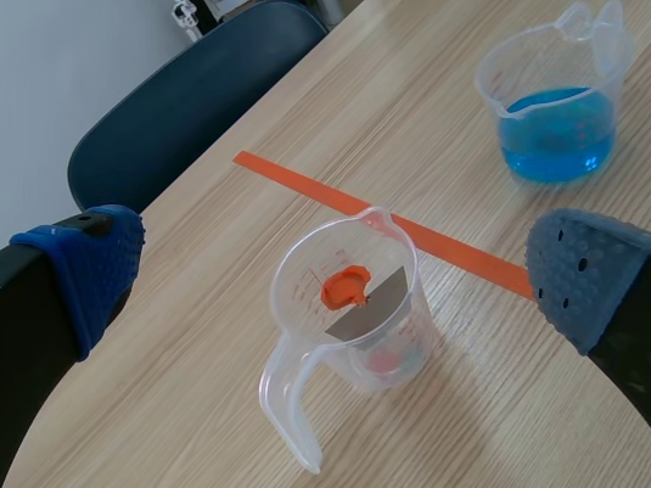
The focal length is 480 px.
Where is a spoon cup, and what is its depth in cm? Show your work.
Position in the image: (383, 341)
Opposite edges: (260, 403), (415, 248)
Size in pixels = sqrt((415 - 260)^2 + (403 - 248)^2) = 219 px
True size: about 12.3 cm
Depth = focal length * true size / size in pixels = 480 * 12.3 / 219 = 27.0 cm
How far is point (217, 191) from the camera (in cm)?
55.4
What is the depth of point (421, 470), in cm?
27.5
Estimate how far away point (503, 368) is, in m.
0.29
